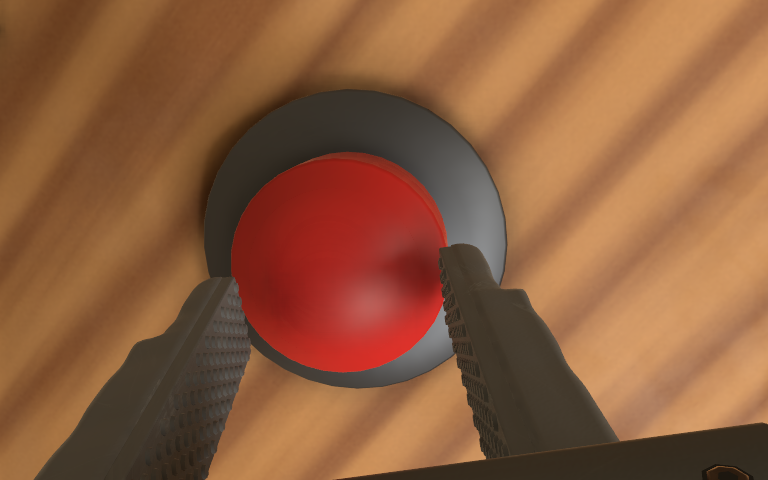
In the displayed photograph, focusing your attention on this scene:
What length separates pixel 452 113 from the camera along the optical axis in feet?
0.767

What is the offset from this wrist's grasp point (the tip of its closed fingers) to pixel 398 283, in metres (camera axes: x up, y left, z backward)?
(0.005, -0.016, -0.003)

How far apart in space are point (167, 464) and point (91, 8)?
0.613 feet

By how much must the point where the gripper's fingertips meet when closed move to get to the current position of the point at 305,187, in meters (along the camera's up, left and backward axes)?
(0.032, 0.011, -0.006)

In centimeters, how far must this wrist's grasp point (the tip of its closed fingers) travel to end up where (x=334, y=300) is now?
0.3

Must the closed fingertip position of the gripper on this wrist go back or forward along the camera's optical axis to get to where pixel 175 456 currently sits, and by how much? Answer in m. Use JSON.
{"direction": "back", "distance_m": 0.065}

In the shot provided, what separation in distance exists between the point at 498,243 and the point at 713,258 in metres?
0.080

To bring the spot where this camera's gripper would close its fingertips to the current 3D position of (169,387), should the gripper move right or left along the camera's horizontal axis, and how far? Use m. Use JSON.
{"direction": "left", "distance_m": 0.029}

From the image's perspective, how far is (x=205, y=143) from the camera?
243 mm

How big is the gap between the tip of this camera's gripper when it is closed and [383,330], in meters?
0.017

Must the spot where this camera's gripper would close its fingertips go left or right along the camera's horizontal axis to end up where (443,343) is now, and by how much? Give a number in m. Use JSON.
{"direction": "right", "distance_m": 0.033}

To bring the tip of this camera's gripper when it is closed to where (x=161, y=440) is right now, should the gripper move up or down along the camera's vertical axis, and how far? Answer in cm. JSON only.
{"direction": "down", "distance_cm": 1.8}

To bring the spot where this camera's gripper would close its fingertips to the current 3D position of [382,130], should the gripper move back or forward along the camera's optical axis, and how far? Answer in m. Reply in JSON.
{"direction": "forward", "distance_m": 0.035}

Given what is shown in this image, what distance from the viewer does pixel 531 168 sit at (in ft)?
0.772

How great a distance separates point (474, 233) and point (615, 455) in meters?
0.156

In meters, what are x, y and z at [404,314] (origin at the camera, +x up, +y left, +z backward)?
(-0.022, -0.006, -0.193)

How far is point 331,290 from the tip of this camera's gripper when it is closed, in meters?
0.004

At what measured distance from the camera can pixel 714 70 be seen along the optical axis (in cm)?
22.4

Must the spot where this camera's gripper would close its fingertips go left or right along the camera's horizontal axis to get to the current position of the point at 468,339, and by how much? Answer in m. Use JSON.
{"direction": "right", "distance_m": 0.028}

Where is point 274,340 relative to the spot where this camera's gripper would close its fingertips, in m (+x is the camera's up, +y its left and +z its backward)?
(-0.014, 0.023, -0.019)
